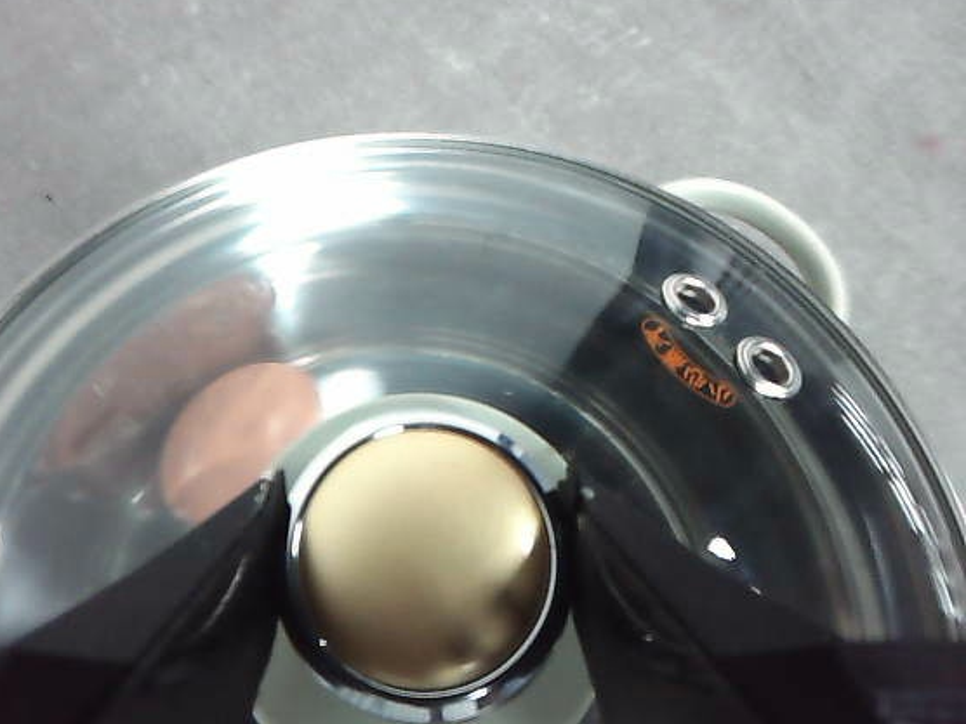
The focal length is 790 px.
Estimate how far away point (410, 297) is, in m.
0.24
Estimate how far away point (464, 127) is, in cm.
39.7
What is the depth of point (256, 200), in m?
0.22
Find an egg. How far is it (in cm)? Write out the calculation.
Position in the image: (235, 438)
Edges: (162, 495), (303, 370)
Size in pixels = √((303 − 162)² + (495 − 370)²) = 188 px
True size ≈ 5.4 cm
Depth = focal length × true size ÷ size in pixels = 790 × 5.4 ÷ 188 = 22.7 cm
